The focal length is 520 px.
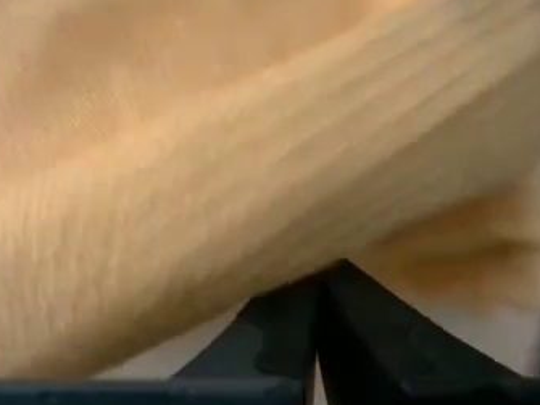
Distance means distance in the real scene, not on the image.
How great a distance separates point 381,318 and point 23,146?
0.124 m

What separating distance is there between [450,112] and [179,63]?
8.9 cm

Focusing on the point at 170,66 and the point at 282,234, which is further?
the point at 170,66

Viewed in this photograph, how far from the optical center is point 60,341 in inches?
4.35

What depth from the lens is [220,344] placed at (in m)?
0.066

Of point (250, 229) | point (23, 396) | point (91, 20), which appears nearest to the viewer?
point (23, 396)

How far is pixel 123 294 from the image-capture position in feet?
0.345

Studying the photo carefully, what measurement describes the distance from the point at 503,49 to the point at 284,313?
7.2 centimetres

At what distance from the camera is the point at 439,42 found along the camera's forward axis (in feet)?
0.339

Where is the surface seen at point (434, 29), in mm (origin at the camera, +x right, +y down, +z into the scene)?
(33, -35, 103)

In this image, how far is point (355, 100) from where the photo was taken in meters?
0.102

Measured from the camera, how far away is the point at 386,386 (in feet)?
0.204

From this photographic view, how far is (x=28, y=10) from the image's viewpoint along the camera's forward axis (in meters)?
0.153

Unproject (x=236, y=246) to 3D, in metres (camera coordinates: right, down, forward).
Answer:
(-0.007, 0.008, 0.101)

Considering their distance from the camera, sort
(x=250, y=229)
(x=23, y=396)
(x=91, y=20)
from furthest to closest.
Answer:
(x=91, y=20) > (x=250, y=229) > (x=23, y=396)

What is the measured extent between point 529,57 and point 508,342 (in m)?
0.109

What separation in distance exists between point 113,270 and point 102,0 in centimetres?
9.3

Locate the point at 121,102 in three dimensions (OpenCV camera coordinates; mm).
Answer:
(-45, -31, 158)

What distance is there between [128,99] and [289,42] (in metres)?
0.053

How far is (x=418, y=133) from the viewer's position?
0.104 meters

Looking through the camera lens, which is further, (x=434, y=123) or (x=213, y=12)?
(x=213, y=12)

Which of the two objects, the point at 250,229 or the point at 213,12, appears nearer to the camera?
the point at 250,229

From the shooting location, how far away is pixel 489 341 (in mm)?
178
